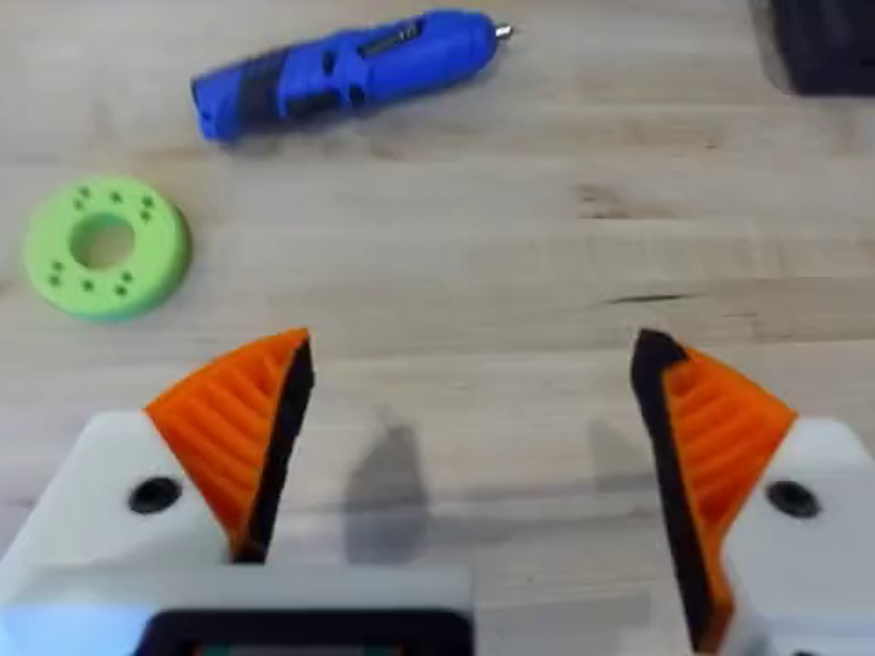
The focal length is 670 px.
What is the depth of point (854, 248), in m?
0.469
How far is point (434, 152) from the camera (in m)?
0.458
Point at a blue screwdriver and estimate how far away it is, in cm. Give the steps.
Location: (341, 73)
Edge pixels: (197, 114), (509, 30)
Size in pixels = sqrt((509 - 197)^2 + (114 - 30)^2) = 323 px
Real size ≈ 22.1 cm
Distance from the camera = focal length * real size / size in pixels = 670 * 22.1 / 323 = 45.8 cm
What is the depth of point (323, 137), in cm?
45.2
